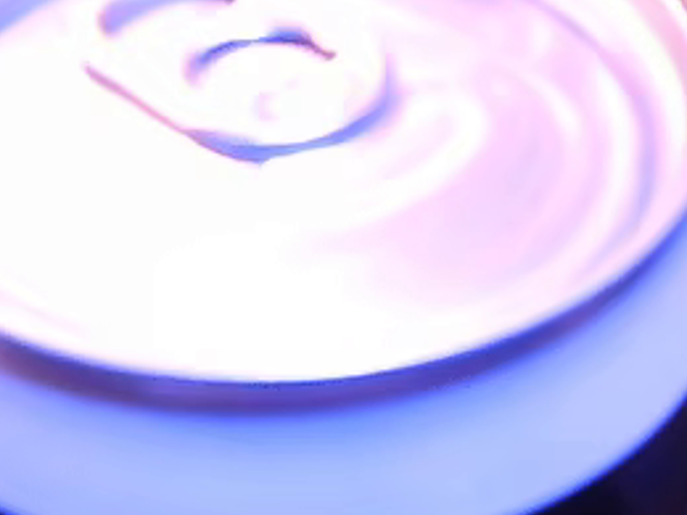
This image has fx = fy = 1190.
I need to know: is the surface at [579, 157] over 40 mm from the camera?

yes

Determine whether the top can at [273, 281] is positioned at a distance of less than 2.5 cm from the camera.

no

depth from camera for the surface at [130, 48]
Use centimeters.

7.7 cm

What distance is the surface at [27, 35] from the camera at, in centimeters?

7.9 cm

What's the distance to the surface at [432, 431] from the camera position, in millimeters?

60 mm

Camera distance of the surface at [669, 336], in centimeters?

6.6 cm

